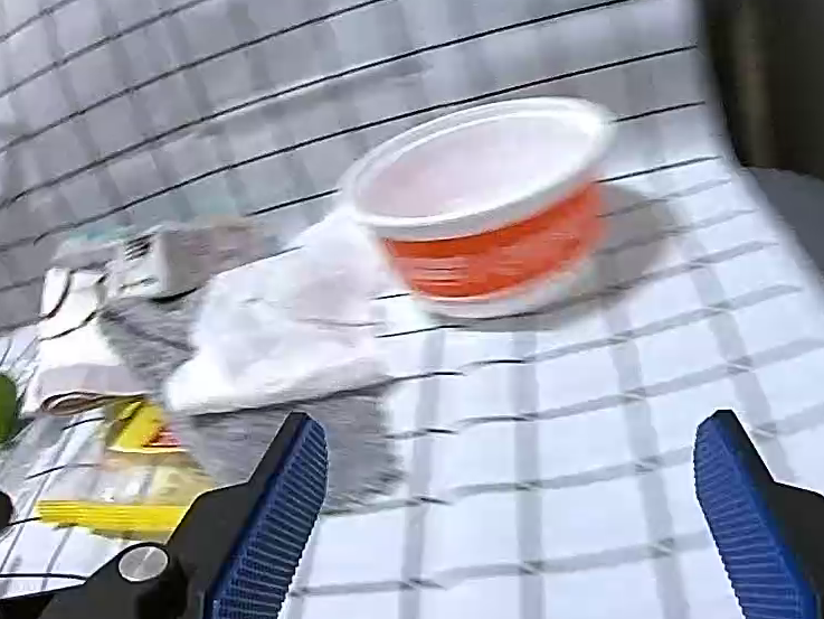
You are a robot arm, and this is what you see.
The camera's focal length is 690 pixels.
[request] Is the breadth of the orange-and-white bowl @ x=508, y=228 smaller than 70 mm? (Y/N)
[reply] N
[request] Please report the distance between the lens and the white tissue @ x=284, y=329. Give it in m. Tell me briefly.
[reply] The camera sees the white tissue @ x=284, y=329 at a depth of 0.341 m.
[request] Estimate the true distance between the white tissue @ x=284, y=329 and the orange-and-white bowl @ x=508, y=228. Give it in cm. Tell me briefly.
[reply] The white tissue @ x=284, y=329 and the orange-and-white bowl @ x=508, y=228 are 12.9 cm apart.
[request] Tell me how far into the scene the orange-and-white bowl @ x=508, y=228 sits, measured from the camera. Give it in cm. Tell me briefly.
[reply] The orange-and-white bowl @ x=508, y=228 sits 31.2 cm from the camera.
